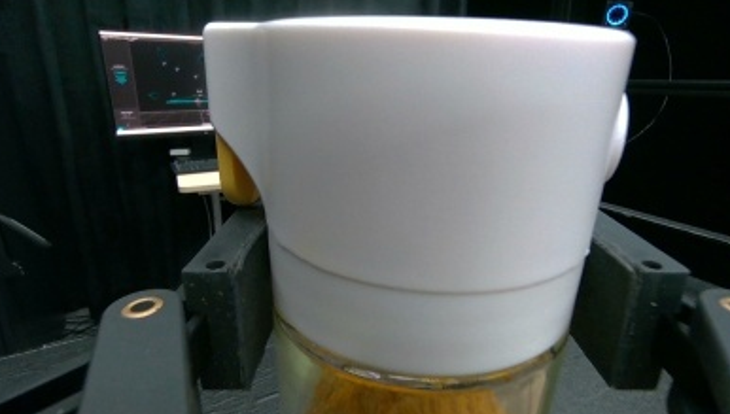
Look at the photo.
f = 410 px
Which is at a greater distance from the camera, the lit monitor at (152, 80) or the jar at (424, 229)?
The lit monitor
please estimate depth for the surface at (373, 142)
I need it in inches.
Roughly 2.3 inches
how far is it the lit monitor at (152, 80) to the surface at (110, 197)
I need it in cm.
Roughly 52.6 centimeters
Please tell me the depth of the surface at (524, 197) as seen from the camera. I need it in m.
Roughly 0.061 meters
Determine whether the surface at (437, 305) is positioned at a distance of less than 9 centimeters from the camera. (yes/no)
Yes
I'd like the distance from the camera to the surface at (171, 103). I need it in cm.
Roughly 145.1 centimeters
